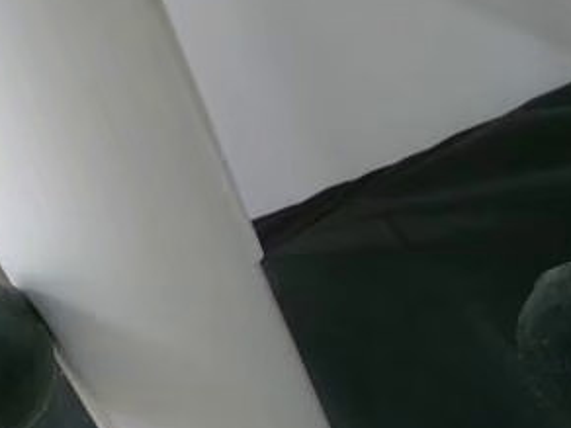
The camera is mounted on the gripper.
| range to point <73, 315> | 9 cm |
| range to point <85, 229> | 9 cm |
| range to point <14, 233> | 9 cm |
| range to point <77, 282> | 9 cm |
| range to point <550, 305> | 10 cm |
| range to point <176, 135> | 9 cm |
